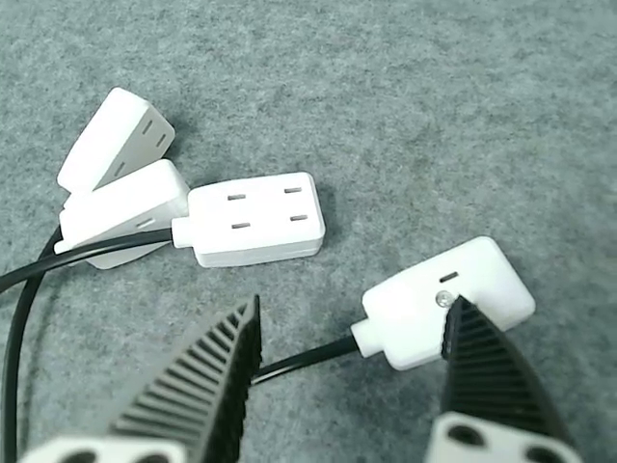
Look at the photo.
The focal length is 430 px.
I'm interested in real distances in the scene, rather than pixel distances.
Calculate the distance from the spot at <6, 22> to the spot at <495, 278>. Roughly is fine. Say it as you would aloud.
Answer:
thirty-three centimetres
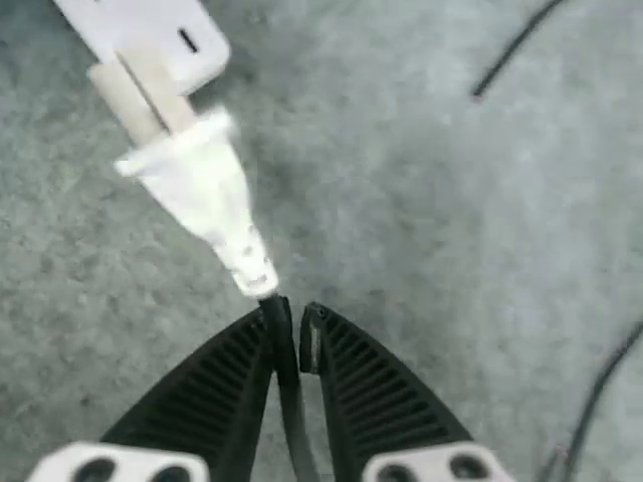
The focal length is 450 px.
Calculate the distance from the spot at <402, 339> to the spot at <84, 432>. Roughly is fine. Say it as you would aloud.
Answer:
eleven centimetres
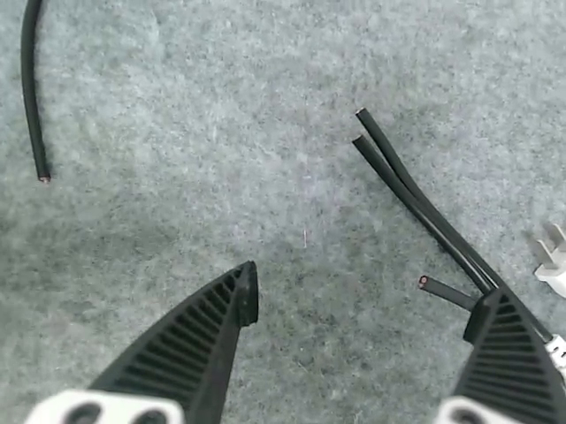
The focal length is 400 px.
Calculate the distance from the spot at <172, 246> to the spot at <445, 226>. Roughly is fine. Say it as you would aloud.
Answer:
eleven centimetres
